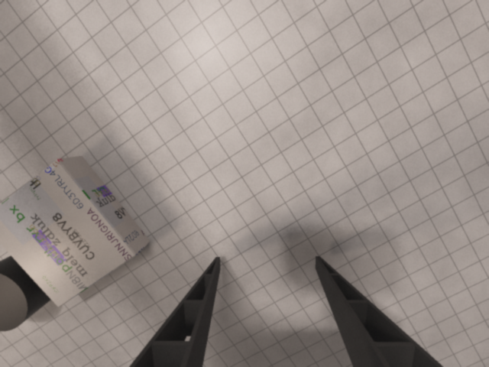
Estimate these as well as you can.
[INFO] tool tip to the spot at pixel column 190, row 254 along axis (millimetres): 11
[INFO] wrist frame vert delta from the tool axis to the cap near column 17, row 295 (millimetres; use signs: + is up): -18
[INFO] TCP centering move for the box near column 68, row 229 (millimetres; use signs: + is right and up): (-133, 29)
[INFO] TCP delta to the spot at pixel column 145, row 263 (millimetres; count right and up and forward as positive): (-94, -8, 11)
